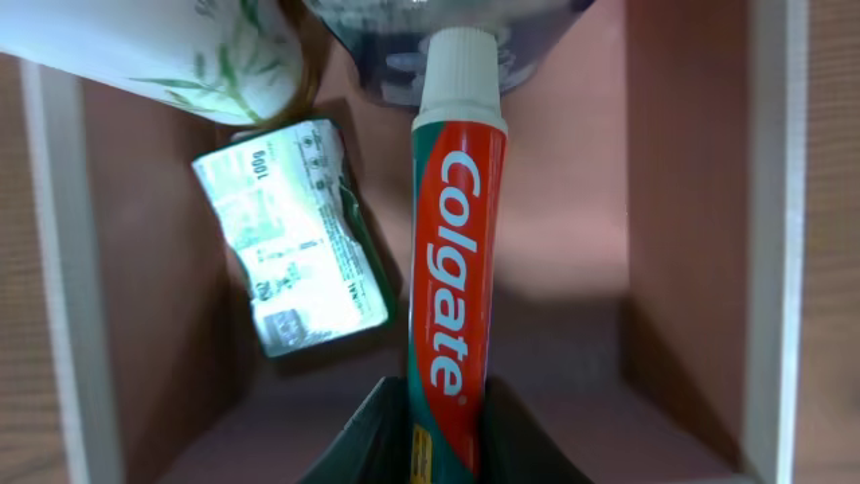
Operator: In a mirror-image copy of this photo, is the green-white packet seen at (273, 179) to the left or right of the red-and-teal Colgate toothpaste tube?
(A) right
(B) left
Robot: (A) right
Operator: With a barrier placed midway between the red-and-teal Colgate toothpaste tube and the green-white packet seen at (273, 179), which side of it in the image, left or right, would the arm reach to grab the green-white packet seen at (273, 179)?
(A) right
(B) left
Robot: (B) left
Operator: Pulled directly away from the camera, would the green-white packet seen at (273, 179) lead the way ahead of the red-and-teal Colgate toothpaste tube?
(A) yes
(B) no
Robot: (A) yes
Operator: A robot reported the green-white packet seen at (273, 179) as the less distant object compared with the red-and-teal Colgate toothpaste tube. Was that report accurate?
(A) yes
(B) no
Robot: (B) no
